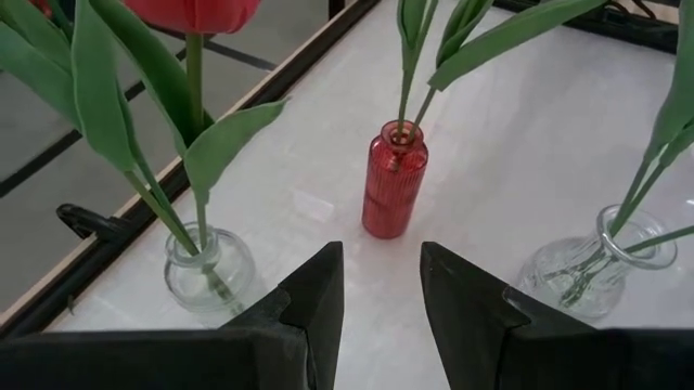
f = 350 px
Before the grasp: does the red vase fit within a 1 inch grip aperture?
(A) No (B) Yes

A

Tell which is farther away: the red vase or the green tulip leaf @ (98,91).
(A) the red vase (B) the green tulip leaf

A

For this photo, is the long leaf @ (538,20) or the green stem @ (179,233) closer to the camera?
(A) the green stem (B) the long leaf

B

